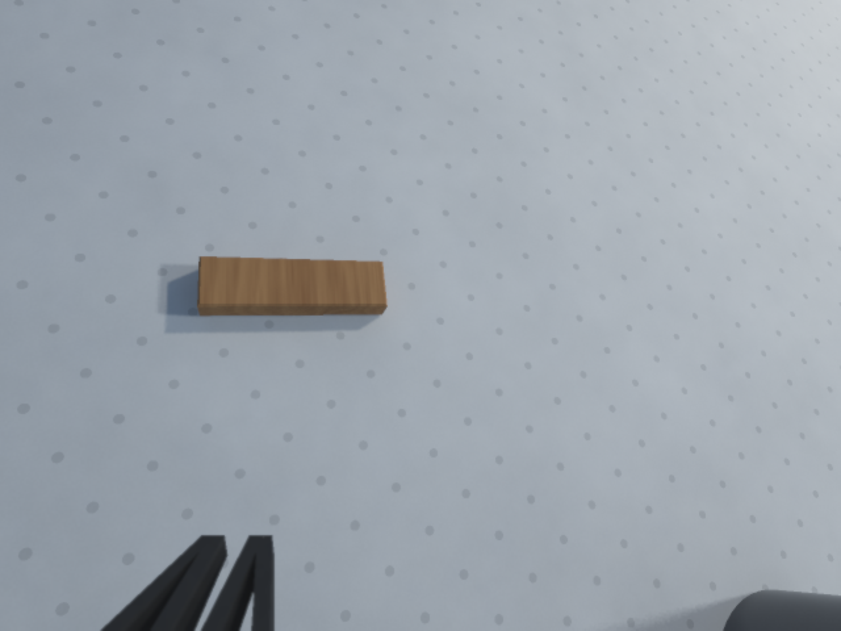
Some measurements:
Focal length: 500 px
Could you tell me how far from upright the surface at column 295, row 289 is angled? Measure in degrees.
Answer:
90
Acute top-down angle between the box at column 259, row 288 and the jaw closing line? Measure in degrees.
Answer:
7
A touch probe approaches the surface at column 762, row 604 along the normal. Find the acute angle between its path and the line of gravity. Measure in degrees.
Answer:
88
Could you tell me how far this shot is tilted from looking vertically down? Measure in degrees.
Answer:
27
